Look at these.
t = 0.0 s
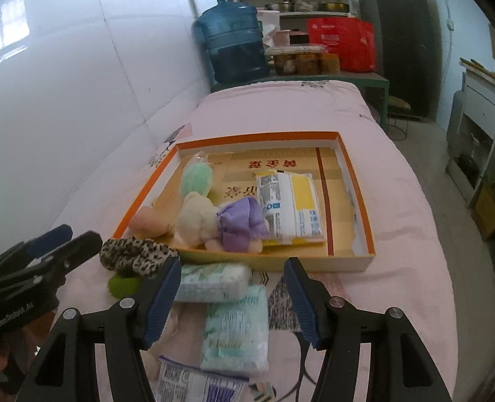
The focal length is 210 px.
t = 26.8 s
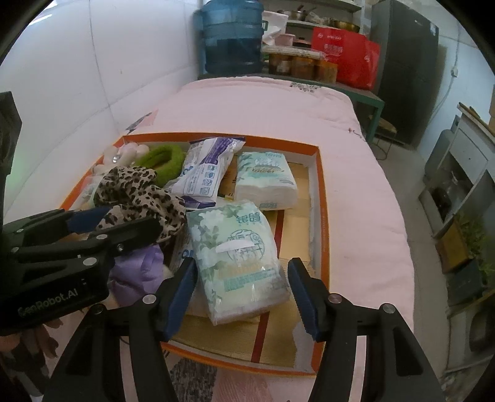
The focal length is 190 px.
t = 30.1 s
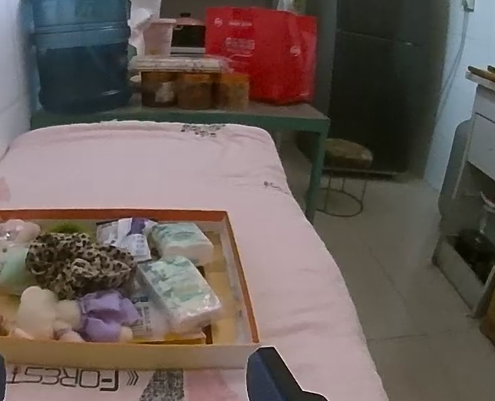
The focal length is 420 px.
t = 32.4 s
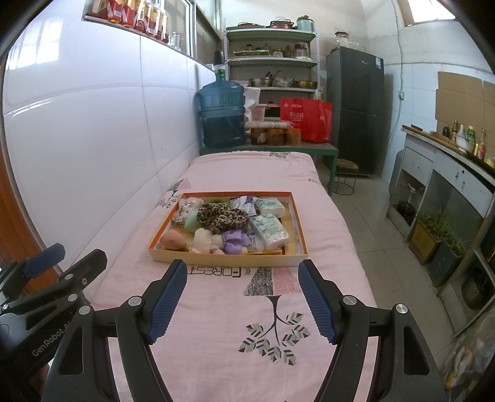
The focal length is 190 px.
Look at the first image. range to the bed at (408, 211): 21.5 centimetres.
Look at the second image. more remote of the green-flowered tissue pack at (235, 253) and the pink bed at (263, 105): The pink bed.
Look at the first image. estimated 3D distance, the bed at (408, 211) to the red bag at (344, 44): 91.2 centimetres.
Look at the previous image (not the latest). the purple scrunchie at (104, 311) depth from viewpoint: 32.0 centimetres.
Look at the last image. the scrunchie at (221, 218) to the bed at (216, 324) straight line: 19.1 centimetres.
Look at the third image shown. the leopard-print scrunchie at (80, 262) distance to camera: 33.8 centimetres.
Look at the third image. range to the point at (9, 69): 80.1 centimetres.
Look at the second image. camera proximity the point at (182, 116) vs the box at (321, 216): The box at (321, 216).
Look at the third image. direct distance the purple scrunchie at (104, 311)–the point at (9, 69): 74.9 centimetres.
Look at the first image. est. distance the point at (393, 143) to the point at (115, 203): 55.5 centimetres.
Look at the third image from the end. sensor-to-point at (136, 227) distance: 11.0 centimetres.
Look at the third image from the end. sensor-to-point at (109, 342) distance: 4.7 centimetres.
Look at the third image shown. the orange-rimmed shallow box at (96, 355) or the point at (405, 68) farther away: The point at (405, 68).
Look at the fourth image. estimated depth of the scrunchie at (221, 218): 35.6 centimetres.
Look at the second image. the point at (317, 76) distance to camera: 59.5 centimetres.
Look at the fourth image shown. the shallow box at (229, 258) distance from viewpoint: 32.0 centimetres.
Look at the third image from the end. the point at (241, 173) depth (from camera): 16.4 centimetres.
